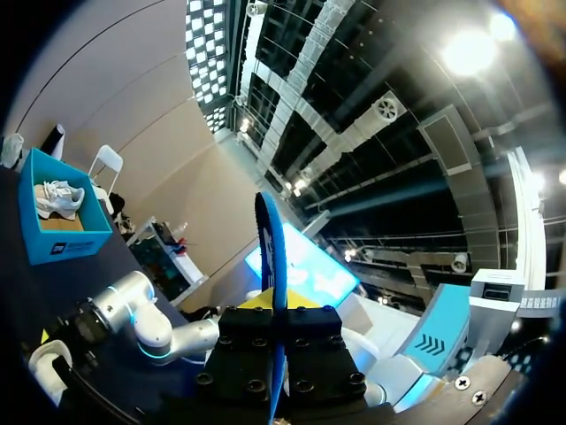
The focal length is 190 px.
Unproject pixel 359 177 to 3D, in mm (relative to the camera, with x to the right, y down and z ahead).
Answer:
(2738, -1379, 6050)

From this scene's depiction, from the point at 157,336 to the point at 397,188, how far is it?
633.9 centimetres

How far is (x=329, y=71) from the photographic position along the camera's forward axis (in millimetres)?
3955

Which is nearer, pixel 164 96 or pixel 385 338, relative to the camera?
pixel 164 96

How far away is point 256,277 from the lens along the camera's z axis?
6.886 feet

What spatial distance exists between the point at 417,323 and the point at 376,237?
19.685 ft

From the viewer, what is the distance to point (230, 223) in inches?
87.74

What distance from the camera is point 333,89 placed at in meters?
4.334

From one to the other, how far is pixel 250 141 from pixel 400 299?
35.409 ft

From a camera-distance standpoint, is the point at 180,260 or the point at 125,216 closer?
the point at 180,260

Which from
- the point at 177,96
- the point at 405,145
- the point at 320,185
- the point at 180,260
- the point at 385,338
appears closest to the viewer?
the point at 180,260

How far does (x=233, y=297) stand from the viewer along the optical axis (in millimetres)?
1994

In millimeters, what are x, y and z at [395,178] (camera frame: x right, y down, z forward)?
(3571, -1202, 4966)

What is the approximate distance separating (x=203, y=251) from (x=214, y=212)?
20.16 inches

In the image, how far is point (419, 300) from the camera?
21.156 ft

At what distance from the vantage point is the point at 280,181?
879.3 cm

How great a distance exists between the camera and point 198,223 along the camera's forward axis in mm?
2174

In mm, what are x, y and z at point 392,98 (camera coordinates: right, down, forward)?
(2637, -2808, 3202)

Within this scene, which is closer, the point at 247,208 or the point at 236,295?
the point at 236,295

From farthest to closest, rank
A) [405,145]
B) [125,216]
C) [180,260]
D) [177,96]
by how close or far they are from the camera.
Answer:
[405,145]
[125,216]
[177,96]
[180,260]

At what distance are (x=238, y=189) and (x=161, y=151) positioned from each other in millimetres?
1204

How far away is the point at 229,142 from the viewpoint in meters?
8.781

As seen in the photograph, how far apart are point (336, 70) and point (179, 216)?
204.20 inches
